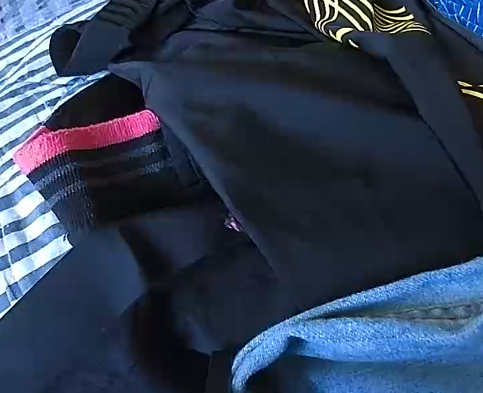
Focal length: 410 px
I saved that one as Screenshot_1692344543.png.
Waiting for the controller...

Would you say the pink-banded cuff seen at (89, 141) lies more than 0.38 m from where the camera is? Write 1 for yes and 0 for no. 0
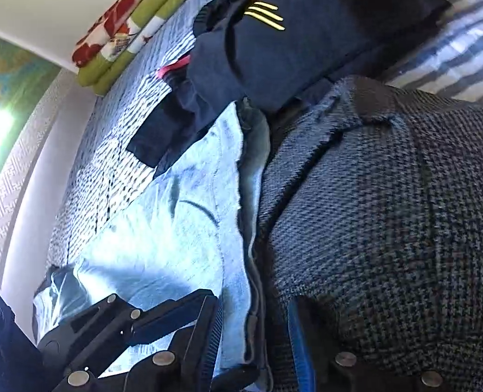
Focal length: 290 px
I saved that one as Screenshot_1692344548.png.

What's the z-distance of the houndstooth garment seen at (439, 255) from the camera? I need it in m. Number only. 0.07
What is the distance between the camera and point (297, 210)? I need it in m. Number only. 0.13
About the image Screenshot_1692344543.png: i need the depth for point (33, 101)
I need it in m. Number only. 0.30
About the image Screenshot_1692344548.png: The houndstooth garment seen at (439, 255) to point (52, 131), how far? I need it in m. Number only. 1.69
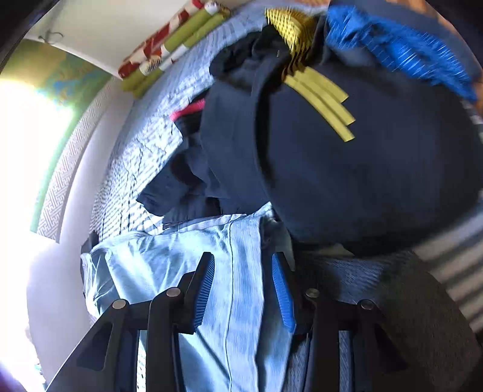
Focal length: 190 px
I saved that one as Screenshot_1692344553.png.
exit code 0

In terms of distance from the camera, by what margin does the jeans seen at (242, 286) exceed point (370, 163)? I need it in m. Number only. 0.05
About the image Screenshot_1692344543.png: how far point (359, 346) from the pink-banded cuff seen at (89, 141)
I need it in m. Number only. 0.13
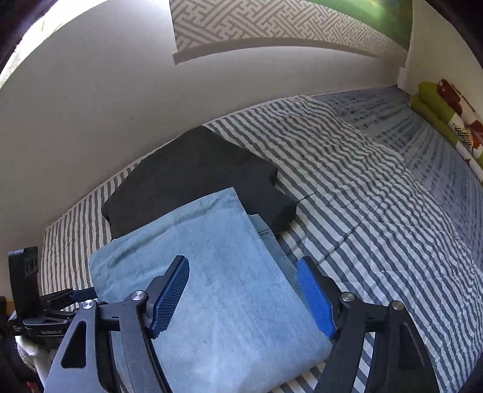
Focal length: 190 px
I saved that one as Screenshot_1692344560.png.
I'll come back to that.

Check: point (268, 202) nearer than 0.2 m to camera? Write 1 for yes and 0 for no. 0
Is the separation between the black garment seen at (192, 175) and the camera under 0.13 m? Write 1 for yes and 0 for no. 0
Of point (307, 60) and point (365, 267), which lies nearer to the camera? point (365, 267)
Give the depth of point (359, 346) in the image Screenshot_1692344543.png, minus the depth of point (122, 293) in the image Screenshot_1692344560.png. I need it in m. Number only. -0.09
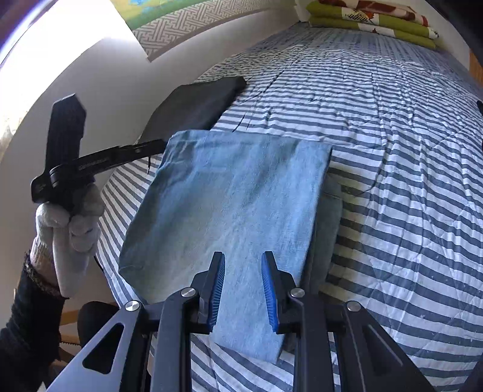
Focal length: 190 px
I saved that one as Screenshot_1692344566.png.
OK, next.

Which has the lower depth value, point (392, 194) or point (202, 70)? point (392, 194)
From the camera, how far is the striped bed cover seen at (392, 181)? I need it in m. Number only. 0.17
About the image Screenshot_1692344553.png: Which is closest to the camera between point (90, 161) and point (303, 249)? point (303, 249)
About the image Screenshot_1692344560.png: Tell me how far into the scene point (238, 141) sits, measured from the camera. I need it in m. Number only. 0.38
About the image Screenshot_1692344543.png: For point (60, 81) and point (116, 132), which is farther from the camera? point (60, 81)
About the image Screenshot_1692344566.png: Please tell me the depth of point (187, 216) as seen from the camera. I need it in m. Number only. 0.22
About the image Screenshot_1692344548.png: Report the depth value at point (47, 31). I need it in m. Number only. 1.28
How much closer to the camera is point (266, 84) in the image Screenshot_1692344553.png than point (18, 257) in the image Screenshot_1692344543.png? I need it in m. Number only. 0.08
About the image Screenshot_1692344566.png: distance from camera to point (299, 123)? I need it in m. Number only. 0.27
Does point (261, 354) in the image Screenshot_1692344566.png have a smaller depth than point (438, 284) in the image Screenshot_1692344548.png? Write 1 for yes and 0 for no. 0
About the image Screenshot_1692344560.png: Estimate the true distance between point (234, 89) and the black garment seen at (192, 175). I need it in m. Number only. 0.28
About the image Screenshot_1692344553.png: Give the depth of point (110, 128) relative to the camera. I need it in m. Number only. 1.05
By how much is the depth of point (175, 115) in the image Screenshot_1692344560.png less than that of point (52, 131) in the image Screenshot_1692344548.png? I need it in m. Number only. 0.92
